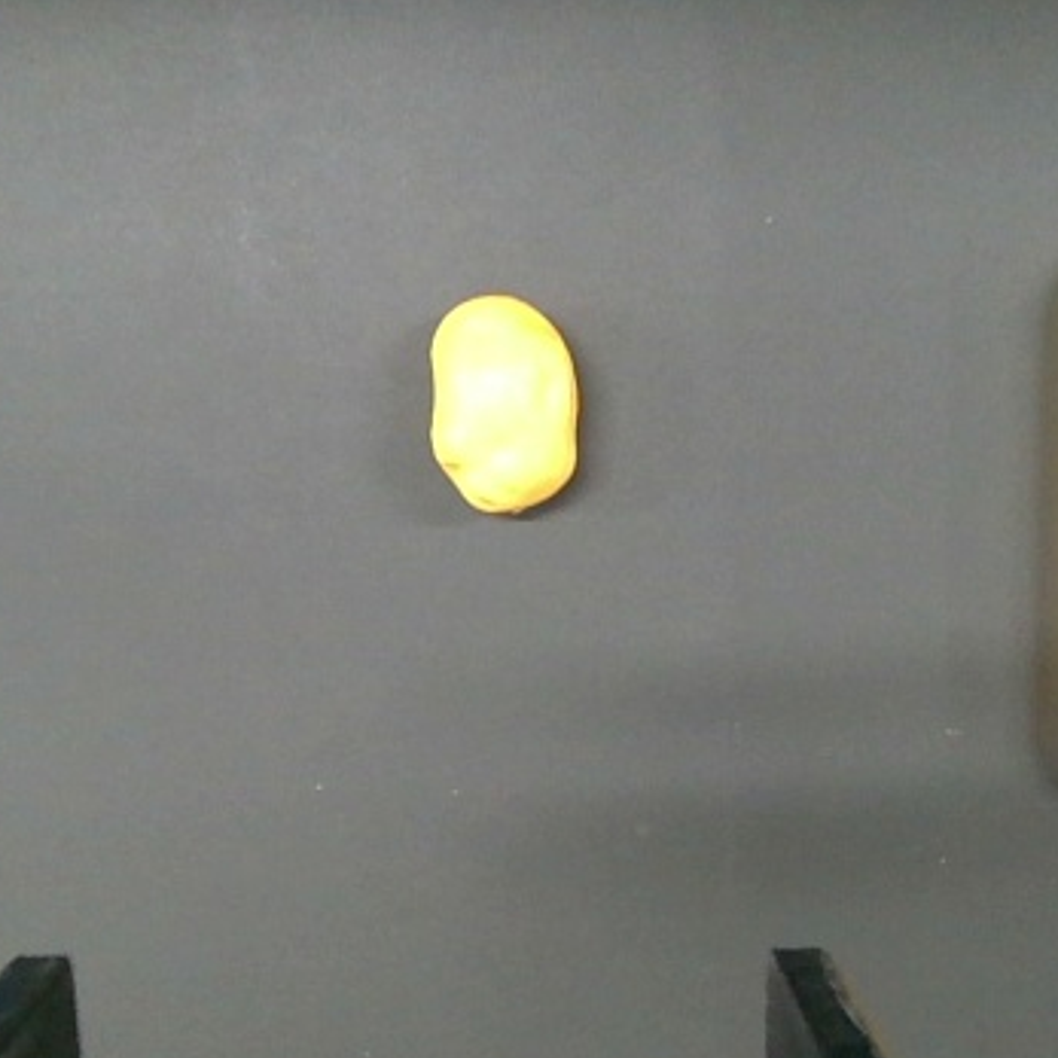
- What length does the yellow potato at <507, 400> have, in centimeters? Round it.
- around 9 centimeters
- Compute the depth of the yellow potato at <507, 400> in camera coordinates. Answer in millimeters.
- I'd say 496 millimeters.
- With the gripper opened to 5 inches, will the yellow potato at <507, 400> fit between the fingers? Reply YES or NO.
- YES
